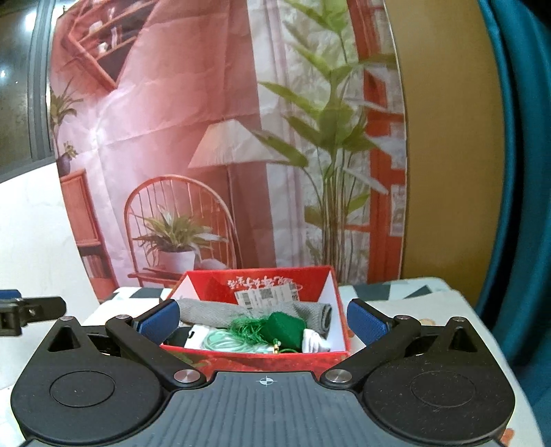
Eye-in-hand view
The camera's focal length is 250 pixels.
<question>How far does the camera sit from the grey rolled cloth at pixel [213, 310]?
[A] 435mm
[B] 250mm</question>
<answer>[A] 435mm</answer>
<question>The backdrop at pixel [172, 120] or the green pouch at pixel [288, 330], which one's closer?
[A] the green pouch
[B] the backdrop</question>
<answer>[A] the green pouch</answer>
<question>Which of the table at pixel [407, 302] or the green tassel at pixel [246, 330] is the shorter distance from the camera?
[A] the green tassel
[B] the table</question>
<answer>[A] the green tassel</answer>
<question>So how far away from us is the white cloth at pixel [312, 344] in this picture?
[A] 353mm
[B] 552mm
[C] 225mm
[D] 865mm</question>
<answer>[A] 353mm</answer>
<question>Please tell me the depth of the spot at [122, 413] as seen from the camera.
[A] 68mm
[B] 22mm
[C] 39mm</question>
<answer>[C] 39mm</answer>
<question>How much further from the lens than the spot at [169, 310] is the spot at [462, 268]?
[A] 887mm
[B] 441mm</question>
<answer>[B] 441mm</answer>
